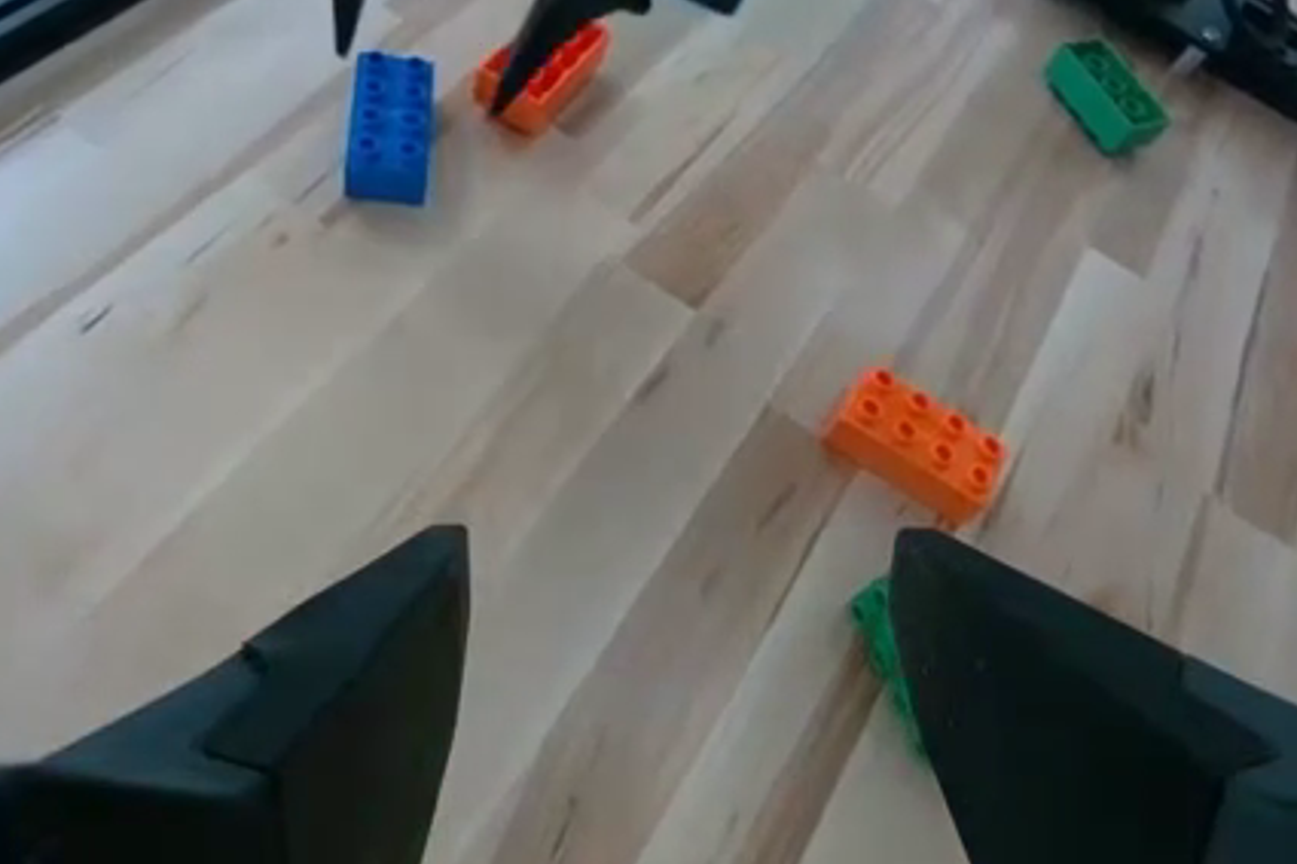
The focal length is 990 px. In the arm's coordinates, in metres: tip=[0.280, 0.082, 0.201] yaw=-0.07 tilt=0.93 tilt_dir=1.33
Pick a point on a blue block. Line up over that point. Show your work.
Blue block: at (389, 141)
Going straight down, the gripper lands at: (484, 858)
Error right in the picture ≈ -0.058 m
Error up in the picture ≈ 0.254 m
Picture right, in the arm's axes = (cos(yaw), sin(yaw)) = (cos(-0.07), sin(-0.07)) = (0.998, -0.070)
Picture up, in the arm's axes = (-sin(yaw), cos(yaw)) = (0.070, 0.998)
Move = error right × picture right + error up × picture up = -0.058 × (0.998, -0.070) + 0.254 × (0.070, 0.998) = (-0.040, 0.258) m
New position = tip + move = (0.280, 0.082) + (-0.040, 0.258) = (0.240, 0.340) m
Length of the move = √((-0.040)² + 0.258²) = 0.261 m
Lined up to begin with (within 0.02 m)? 0.261 ≥ 0.02, so no
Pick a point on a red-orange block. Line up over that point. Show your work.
Red-orange block: at (901, 438)
Going straight down, the gripper lands at: (484, 858)
Error right in the picture ≈ 0.143 m
Error up in the picture ≈ 0.145 m
Picture right, in the arm's axes = (cos(yaw), sin(yaw)) = (cos(-0.07), sin(-0.07)) = (0.998, -0.070)
Picture up, in the arm's axes = (-sin(yaw), cos(yaw)) = (0.070, 0.998)
Move = error right × picture right + error up × picture up = 0.143 × (0.998, -0.070) + 0.145 × (0.070, 0.998) = (0.153, 0.135) m
New position = tip + move = (0.280, 0.082) + (0.153, 0.135) = (0.433, 0.217) m
Length of the move = √(0.153² + 0.135²) = 0.204 m
Lined up to begin with (within 0.02 m)? 0.204 ≥ 0.02, so no
